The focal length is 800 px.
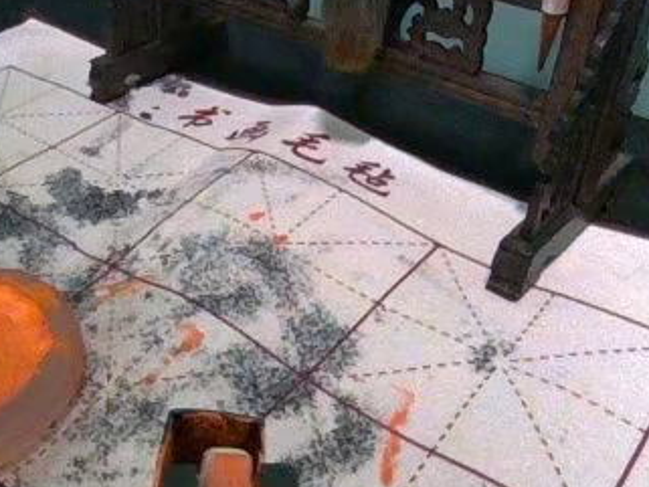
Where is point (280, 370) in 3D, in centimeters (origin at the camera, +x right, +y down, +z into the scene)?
(-1.6, 4.5, 28.6)

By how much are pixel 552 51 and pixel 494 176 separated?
9.8 centimetres

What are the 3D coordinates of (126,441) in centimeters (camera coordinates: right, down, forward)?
(-6.5, 6.6, 25.7)

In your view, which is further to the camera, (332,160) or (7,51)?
(7,51)

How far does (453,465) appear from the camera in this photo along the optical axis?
26.1 cm

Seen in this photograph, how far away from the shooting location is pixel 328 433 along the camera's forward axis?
0.268m

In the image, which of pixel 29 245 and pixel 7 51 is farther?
pixel 7 51

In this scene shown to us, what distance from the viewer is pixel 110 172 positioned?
1.266 feet

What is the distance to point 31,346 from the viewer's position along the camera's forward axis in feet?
0.884

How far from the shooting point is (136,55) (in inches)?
17.48

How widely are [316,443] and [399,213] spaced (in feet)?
0.431

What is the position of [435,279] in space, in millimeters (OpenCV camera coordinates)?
(43, 15, 332)

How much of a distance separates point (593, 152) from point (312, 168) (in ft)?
0.395

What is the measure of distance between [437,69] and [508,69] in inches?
4.74

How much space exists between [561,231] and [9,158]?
0.263 metres

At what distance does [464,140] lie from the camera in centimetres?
41.4

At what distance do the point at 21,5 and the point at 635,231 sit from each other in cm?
43.2

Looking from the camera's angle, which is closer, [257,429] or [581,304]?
[257,429]

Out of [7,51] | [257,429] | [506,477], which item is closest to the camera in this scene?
[257,429]

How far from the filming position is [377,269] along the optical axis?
1.094 feet

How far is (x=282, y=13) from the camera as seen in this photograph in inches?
15.56

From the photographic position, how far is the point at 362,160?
0.390 meters

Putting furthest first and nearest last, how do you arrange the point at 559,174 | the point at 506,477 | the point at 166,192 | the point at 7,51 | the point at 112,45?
the point at 7,51, the point at 112,45, the point at 166,192, the point at 559,174, the point at 506,477
